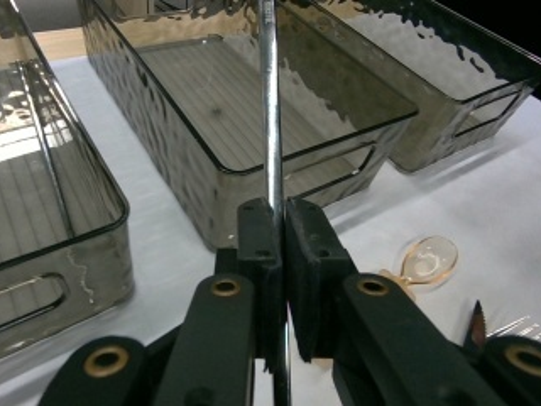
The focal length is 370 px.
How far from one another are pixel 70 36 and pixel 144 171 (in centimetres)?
20.7

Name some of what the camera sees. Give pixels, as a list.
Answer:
- stick [269,102]

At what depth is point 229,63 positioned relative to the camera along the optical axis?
383mm

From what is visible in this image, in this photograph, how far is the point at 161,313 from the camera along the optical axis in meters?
0.203

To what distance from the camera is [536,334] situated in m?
0.249

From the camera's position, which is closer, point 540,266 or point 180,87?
point 540,266

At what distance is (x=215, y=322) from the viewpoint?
0.197 ft

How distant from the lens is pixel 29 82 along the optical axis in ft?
0.980

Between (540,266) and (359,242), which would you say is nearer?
(359,242)

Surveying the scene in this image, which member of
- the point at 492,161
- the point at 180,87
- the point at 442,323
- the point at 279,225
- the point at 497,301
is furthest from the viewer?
the point at 492,161

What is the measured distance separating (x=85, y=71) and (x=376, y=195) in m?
0.282

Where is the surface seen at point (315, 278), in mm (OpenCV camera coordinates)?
(9, 15, 76)

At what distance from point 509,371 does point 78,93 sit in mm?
344

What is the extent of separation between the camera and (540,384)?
0.052 m

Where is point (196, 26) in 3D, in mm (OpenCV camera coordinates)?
(-80, -192, 393)

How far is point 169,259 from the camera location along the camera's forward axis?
8.89 inches

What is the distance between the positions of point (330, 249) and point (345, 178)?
0.189 meters

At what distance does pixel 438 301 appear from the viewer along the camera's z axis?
0.816 feet
